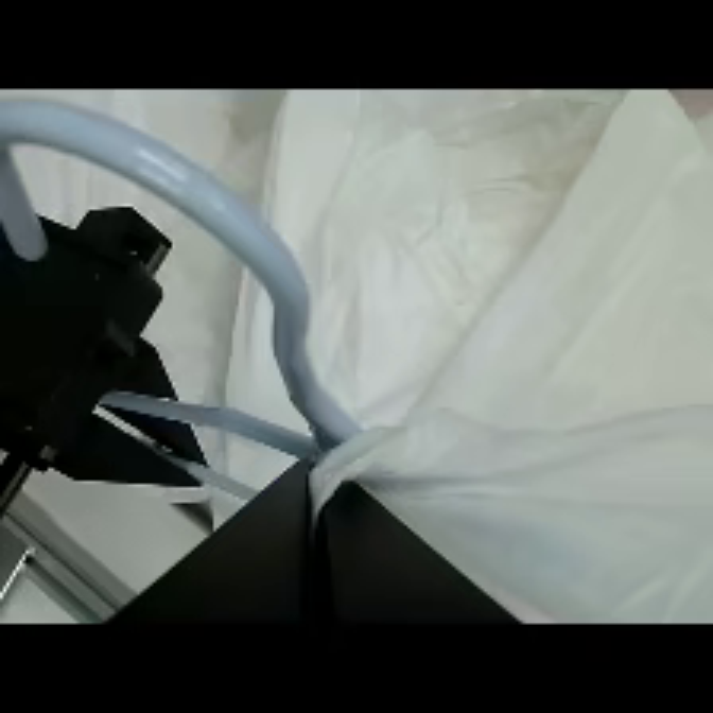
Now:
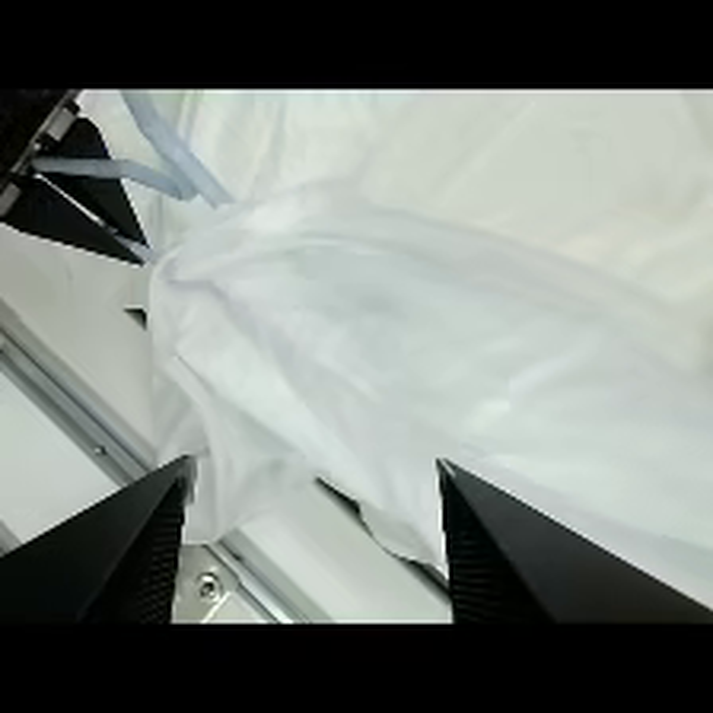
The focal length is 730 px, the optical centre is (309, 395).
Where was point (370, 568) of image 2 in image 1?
out of view
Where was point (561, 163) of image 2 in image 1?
[653, 306]
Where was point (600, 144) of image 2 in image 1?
[693, 283]
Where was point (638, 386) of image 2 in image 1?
out of view
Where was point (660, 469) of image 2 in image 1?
out of view
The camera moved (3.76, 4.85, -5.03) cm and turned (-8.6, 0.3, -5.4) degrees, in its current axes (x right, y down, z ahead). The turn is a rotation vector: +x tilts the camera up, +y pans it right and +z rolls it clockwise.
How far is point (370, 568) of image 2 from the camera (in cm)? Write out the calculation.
In image 1: out of view, so can't triangulate
Estimated depth ≈ 48.2 cm
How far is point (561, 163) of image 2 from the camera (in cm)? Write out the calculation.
In image 1: (653, 306)
Lens distortion: small
Corrected for the turn = (653, 306) rotated by (8.6, -0.3, 5.4) degrees = (670, 226)
Disparity in x = 670 − 561 = 109 px
Pixels from centre = 670 − 309 = 361 px
Depth = (focal length × move right − pixels from centre × move ahead) / disparity = (730 × 3.76 − 361 × (-5.03)) / 109 = (2744.8 − (-1815.83)) / 109 = 4560.63 / 109 = 41.8 cm
